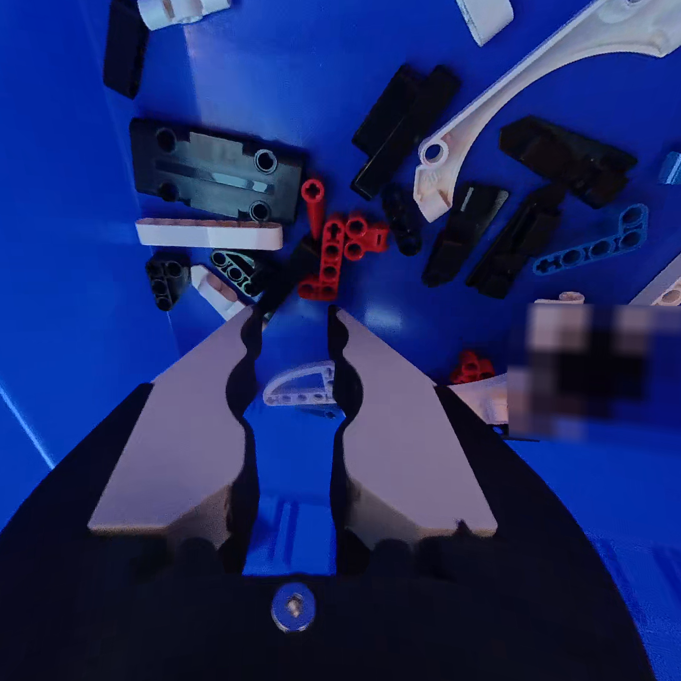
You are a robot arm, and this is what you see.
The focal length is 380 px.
Input: Tell me: the surface at [52, 463] or the surface at [281, 309], which is nearer the camera?
Output: the surface at [52, 463]
Input: Q: distance between the surface at [52, 463] and the surface at [42, 649]? No need to be exact. Don't use digits.
Output: nine centimetres
Input: Depth comparison between the surface at [483, 378] and the surface at [344, 374]: which is farther?
Output: the surface at [483, 378]
Input: Taking depth into account, what's the distance between the surface at [186, 587] and the surface at [344, 374]? No need to be exact. Don't use digits.
Output: seven centimetres
Input: How far is it from the surface at [483, 378] over to the surface at [281, 309]? No need to be exact. Don't use digits.
Output: nine centimetres
Input: Depth to the surface at [194, 83], please. No need to be exact. Don't use digits.
Output: eleven centimetres
Input: How far back from the lens is the surface at [42, 649]? No need to be exact. Don't use digits.
Output: four centimetres
Input: Estimate how far from the lens the surface at [186, 587] is. No need to be exact. Don't use digits.
Output: five centimetres
